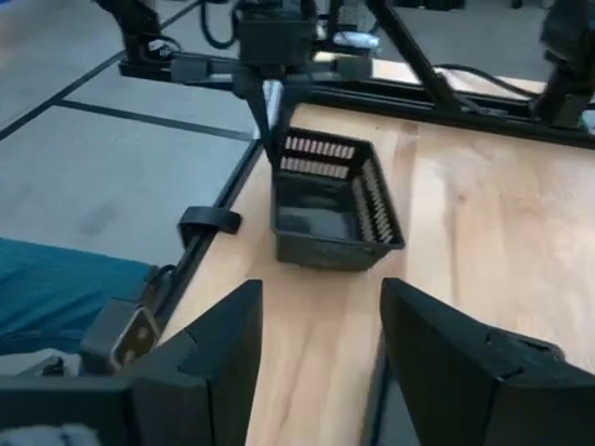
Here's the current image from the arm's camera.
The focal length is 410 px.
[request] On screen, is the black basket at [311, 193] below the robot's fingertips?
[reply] no
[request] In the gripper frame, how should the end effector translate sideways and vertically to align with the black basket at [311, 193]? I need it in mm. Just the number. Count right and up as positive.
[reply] 19, -63
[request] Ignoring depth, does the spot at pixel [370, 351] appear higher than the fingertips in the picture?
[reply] no
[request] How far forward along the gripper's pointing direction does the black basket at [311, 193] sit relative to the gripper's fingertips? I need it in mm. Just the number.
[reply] 317
